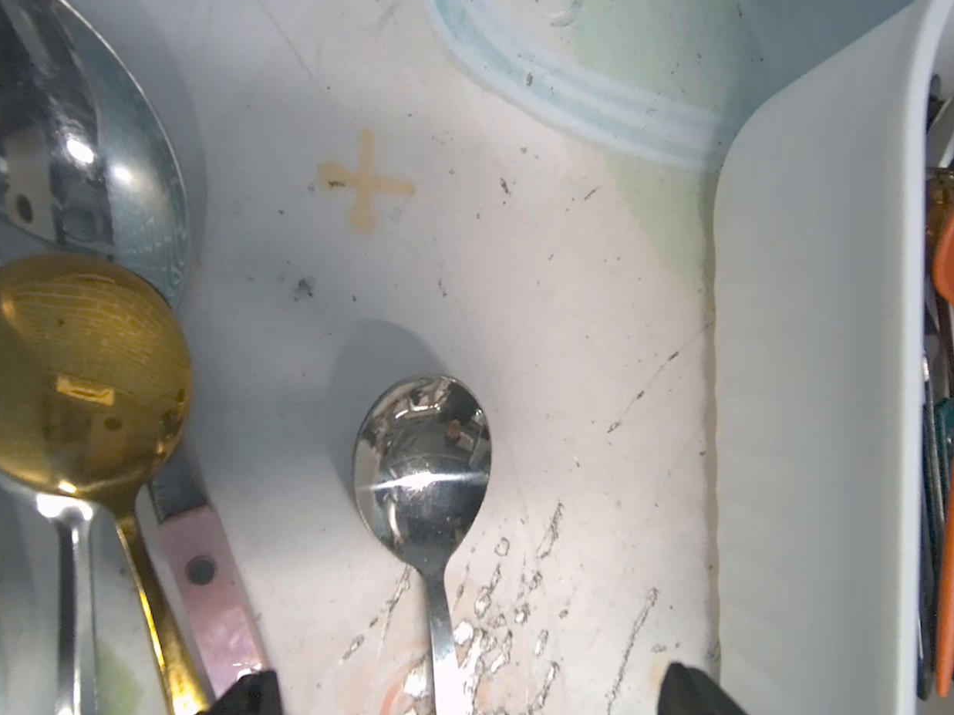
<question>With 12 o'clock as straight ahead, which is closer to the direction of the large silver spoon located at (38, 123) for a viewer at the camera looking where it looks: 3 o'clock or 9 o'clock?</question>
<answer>9 o'clock</answer>
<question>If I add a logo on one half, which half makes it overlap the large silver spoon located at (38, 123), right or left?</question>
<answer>left</answer>
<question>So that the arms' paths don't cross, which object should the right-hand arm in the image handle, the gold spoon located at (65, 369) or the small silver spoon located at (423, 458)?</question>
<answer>the small silver spoon</answer>
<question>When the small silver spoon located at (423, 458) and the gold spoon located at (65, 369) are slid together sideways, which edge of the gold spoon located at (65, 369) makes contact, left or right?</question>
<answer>right</answer>
